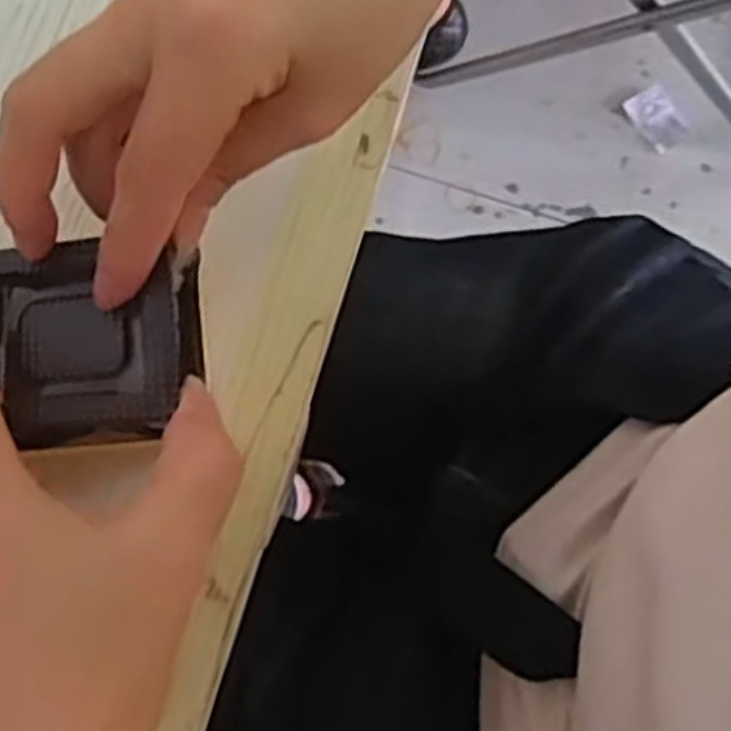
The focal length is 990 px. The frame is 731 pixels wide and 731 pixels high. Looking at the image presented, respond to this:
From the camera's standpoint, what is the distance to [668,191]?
1.129 meters

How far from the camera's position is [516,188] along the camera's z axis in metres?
1.100

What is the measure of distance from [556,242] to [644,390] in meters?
0.134

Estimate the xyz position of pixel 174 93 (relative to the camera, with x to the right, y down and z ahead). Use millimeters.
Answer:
(-42, -60, 208)

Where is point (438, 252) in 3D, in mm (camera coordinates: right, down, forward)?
(38, -65, 557)

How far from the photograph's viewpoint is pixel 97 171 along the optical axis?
244 millimetres

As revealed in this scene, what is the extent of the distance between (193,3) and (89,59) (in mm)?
28

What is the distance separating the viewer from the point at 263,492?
0.960ft

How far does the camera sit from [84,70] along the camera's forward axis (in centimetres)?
21.1

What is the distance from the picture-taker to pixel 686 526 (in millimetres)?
352

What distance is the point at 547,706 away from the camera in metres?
0.400

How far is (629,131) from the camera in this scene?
3.717 feet

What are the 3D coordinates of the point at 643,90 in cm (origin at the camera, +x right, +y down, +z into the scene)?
(30.2, -31.1, 113.7)

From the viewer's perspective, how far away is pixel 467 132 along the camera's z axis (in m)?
1.086
